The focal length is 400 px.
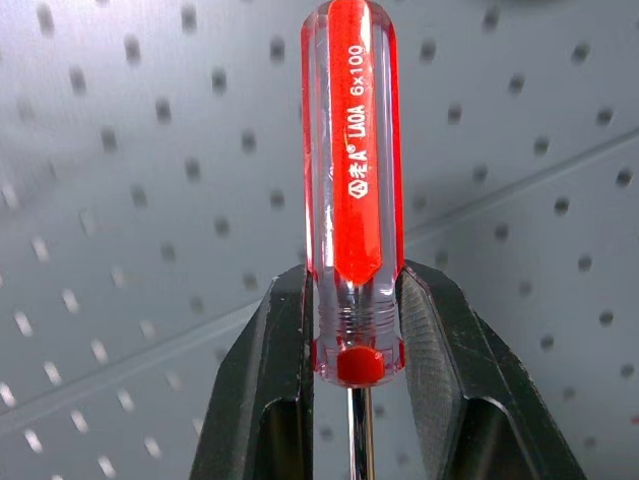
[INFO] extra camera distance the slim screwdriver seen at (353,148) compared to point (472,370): 3.0 cm
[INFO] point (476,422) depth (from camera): 6.0 cm
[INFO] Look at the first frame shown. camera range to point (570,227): 18.0 cm
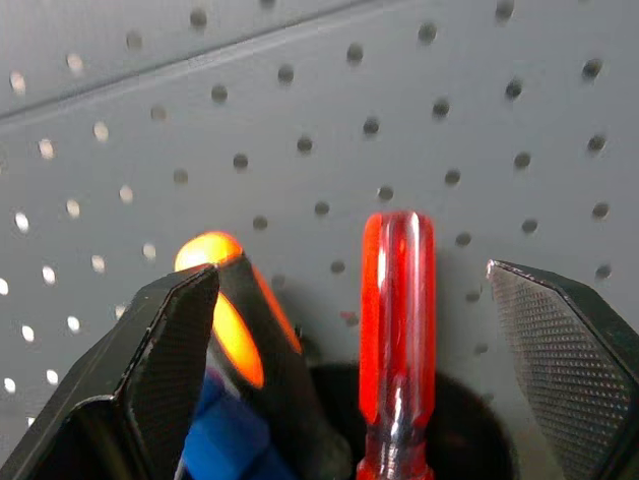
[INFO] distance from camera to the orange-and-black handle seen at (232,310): 12.3 cm
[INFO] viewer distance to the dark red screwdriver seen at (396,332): 12.5 cm
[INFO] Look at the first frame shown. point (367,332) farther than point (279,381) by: 3.1 cm
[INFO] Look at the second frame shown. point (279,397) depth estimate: 13.1 cm
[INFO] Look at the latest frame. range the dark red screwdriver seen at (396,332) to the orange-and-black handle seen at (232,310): 5.2 cm
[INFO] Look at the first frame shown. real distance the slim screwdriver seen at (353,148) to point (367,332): 4.3 cm
